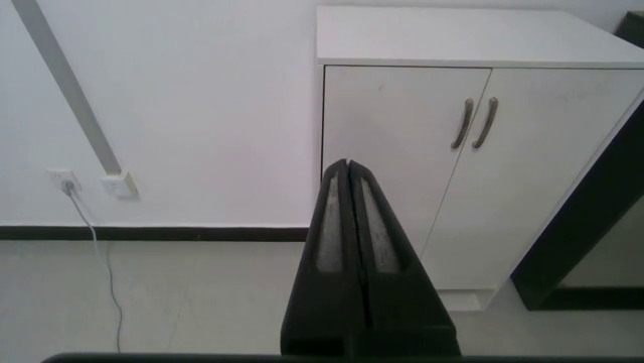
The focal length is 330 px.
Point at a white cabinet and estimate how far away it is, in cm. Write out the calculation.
Location: (403, 161)
Endpoints: (322, 156), (593, 161)
Span in pixels = √((593 - 322)² + (161 - 156)²) = 271 px
Real span ≈ 48.4 cm
Depth = focal length · real span / span in pixels = 330 · 48.4 / 271 = 58.9 cm
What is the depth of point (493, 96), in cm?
49.5
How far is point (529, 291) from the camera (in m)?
0.958
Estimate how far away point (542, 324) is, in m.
0.984
